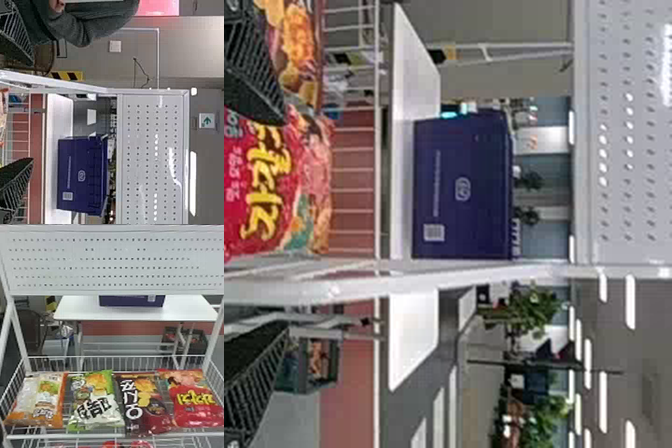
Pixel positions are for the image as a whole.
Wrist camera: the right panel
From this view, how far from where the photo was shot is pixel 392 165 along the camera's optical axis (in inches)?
49.23

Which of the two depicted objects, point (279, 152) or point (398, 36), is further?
point (398, 36)

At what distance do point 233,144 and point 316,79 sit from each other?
0.620ft

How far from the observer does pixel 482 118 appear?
4.437 ft

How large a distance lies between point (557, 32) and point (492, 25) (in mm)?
355

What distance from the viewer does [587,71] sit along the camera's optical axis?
0.472 meters

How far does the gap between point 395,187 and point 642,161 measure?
0.900 metres

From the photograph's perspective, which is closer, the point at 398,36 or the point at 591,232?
the point at 591,232

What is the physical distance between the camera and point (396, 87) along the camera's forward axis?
4.261 feet

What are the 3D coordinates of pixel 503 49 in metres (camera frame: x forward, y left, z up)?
(2.195, -0.300, 0.950)

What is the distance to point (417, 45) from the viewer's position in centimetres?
151.2

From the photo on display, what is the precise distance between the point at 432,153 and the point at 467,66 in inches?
46.50

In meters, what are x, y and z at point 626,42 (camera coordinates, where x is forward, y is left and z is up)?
(0.465, -0.206, 0.211)

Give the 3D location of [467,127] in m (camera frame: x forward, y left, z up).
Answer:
(1.368, -0.066, 0.325)

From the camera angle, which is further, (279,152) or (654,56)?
(654,56)

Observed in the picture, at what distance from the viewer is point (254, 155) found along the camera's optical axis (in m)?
0.349

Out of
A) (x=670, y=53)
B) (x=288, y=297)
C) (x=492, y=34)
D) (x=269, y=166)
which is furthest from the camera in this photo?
(x=492, y=34)

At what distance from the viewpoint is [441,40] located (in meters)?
2.282

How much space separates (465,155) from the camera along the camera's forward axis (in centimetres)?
136.6

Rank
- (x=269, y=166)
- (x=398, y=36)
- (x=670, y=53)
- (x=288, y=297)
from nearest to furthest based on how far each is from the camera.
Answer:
(x=288, y=297), (x=269, y=166), (x=670, y=53), (x=398, y=36)

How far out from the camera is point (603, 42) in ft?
1.541

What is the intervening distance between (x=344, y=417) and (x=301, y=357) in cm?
138.5

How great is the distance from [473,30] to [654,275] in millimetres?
2114
